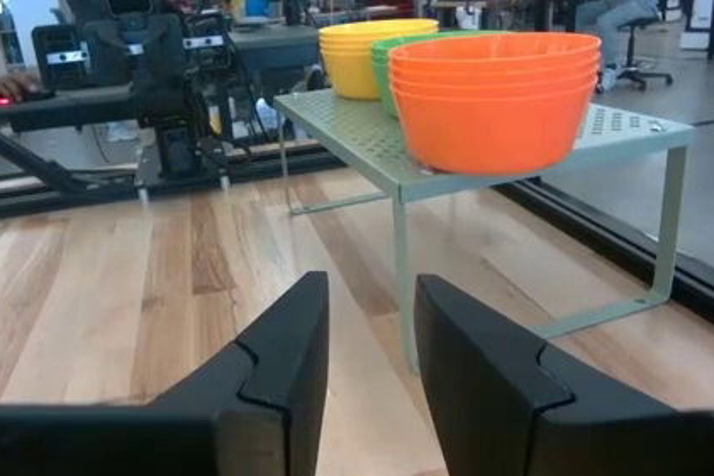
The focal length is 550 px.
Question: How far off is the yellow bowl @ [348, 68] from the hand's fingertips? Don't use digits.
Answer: Forty-four centimetres

